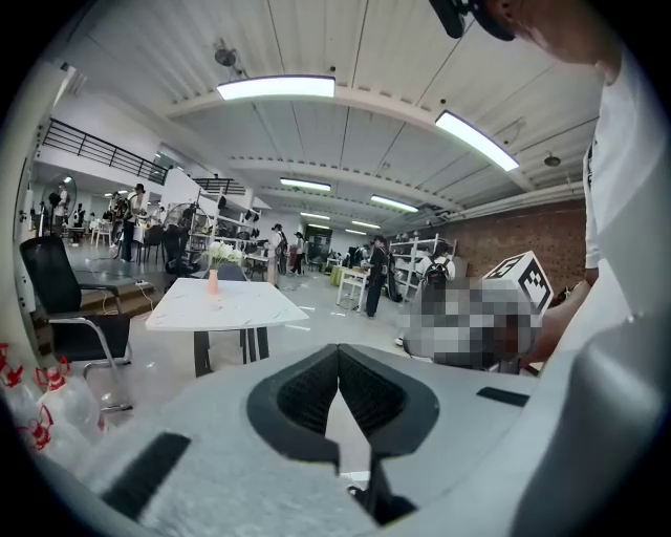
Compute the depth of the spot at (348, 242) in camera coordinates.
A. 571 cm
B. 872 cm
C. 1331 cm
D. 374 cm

A

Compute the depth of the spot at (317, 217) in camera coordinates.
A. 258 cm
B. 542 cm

B

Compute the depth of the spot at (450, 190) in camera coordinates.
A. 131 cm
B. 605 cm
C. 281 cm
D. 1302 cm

C

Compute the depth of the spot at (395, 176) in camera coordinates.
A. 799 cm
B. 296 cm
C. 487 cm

B

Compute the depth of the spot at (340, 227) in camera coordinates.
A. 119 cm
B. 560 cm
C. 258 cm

B

